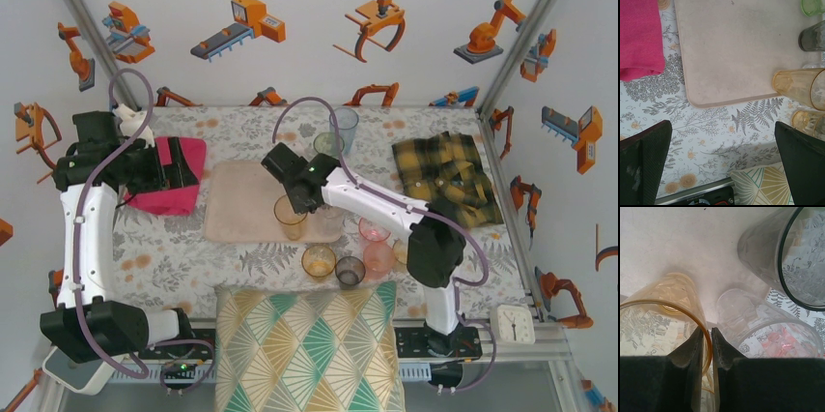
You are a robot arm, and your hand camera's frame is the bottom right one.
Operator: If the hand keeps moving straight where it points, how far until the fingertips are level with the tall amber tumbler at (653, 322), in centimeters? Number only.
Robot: 3.3
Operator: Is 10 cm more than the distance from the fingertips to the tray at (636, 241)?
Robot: no
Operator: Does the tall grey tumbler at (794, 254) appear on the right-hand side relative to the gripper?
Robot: yes
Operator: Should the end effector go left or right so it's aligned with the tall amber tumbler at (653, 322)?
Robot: left
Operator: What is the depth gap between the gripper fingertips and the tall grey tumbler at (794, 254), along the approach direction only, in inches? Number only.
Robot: 5.6
